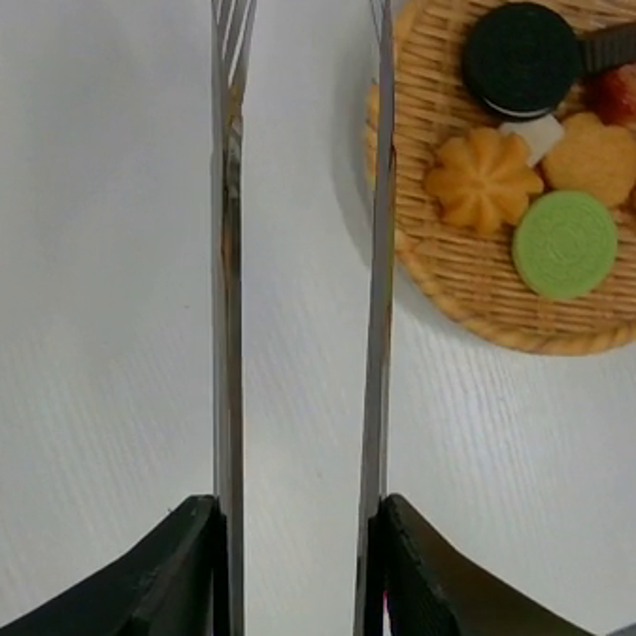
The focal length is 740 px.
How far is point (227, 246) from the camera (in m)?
0.307
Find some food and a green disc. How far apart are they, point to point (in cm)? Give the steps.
Food: pixel (484, 182), depth ≈ 28.9 cm
Green disc: pixel (565, 246), depth ≈ 30.8 cm
Gap in the image plane ≈ 4.4 cm
Depth gap = 30.8 - 28.9 = 1.9 cm
Total distance = √(gap in the image plane² + depth gap²) = √(4.4² + 1.9²) = 4.8 cm
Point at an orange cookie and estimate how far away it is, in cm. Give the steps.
Pixel: (593, 161)
Edges: (581, 189), (608, 127)
Size in pixels = √((608 - 581)² + (189 - 127)²) = 68 px
True size ≈ 2.8 cm
Depth = focal length × true size / size in pixels = 740 × 2.8 / 68 = 30.5 cm
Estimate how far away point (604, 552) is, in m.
0.358
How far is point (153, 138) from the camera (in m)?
0.299
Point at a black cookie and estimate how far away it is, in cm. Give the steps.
Pixel: (521, 66)
Edges: (475, 29), (569, 92)
Size in pixels = √((569 - 475)² + (92 - 29)²) = 113 px
True size ≈ 4.4 cm
Depth = focal length × true size / size in pixels = 740 × 4.4 / 113 = 28.8 cm
